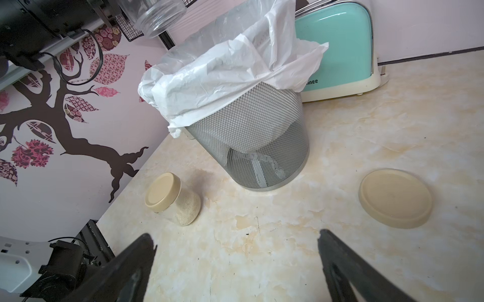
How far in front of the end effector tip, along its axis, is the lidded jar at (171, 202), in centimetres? 21.0 cm.
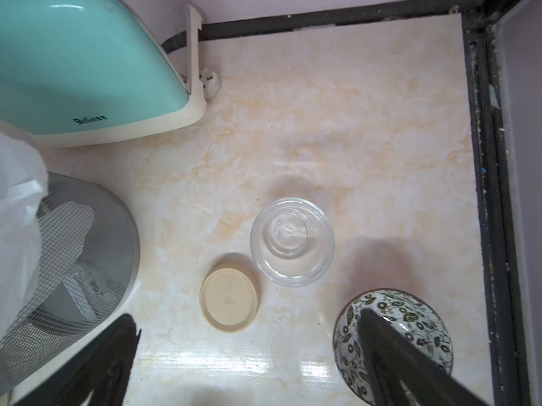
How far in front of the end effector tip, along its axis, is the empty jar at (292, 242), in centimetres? 19.8 cm.
